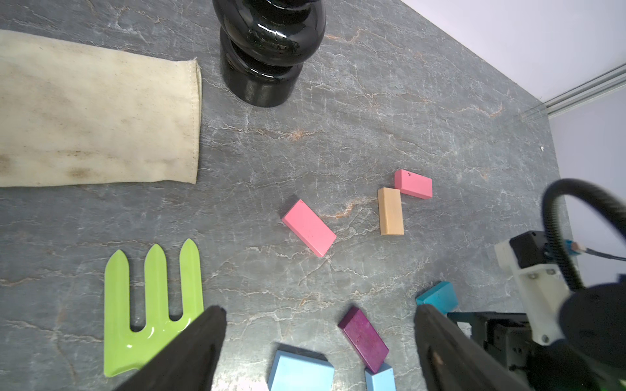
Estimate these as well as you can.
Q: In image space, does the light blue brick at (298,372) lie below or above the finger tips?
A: below
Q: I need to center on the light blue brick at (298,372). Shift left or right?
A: left
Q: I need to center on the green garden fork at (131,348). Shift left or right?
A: left
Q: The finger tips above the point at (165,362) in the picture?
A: yes
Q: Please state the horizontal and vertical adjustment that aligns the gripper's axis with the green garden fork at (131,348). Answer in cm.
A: 14.6cm to the left, then 9.4cm down
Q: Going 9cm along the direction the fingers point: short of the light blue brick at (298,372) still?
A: no
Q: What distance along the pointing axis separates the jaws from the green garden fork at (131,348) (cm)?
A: roughly 4.1cm
